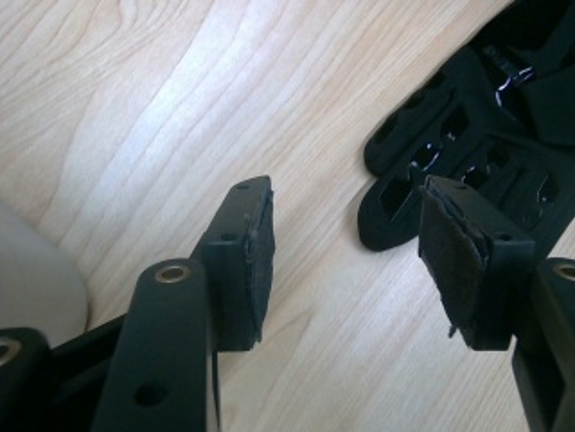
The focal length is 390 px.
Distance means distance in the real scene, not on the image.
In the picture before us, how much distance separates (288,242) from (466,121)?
0.326 feet

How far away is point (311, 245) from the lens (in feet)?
0.557

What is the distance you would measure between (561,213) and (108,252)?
0.655 feet

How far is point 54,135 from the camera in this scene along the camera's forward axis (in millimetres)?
171

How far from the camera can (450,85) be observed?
0.180 meters

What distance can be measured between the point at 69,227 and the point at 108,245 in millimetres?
17

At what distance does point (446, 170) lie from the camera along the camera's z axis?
0.548ft

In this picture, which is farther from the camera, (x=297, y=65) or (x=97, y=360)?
(x=297, y=65)

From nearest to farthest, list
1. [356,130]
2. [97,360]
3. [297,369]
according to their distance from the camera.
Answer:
[97,360] < [297,369] < [356,130]

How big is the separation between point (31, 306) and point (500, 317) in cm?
11.7

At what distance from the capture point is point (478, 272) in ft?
0.242

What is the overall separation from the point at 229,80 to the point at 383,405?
15.9cm

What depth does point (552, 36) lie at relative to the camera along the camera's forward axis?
0.613ft

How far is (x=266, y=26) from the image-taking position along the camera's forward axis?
0.192 m

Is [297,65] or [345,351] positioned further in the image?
[297,65]

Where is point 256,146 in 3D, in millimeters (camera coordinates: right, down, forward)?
(-14, -31, 177)

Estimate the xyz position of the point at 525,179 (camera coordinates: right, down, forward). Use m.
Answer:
(0.110, -0.017, 0.171)

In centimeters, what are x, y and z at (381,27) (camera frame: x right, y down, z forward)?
(4.9, -9.8, 19.8)

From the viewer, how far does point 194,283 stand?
0.239 ft

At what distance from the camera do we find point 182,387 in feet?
0.170

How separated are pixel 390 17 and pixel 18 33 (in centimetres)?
17.5

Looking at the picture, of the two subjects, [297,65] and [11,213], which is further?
[297,65]

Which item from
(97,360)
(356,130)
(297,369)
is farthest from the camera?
(356,130)
